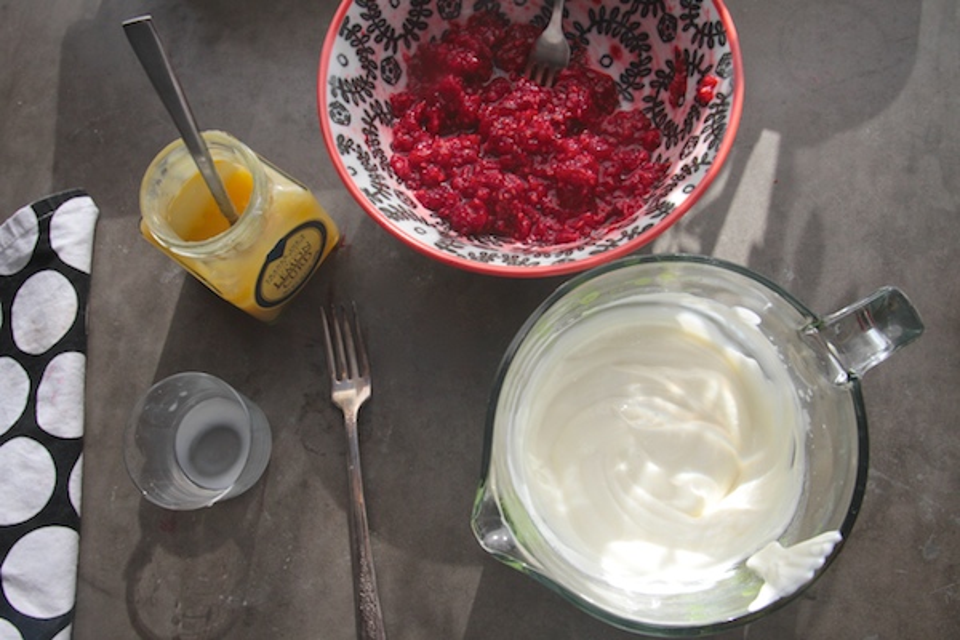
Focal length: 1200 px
I need to know which is nearer the camera, the small clear glass or the metal spoon.
The metal spoon, it seems.
I want to know how far the glass jar is from the camera.
Roughly 58 cm from the viewpoint.
Q: distance between the small clear glass seen at (196, 442) and the glass measuring pitcher seen at (677, 464)?
I get 26 cm.
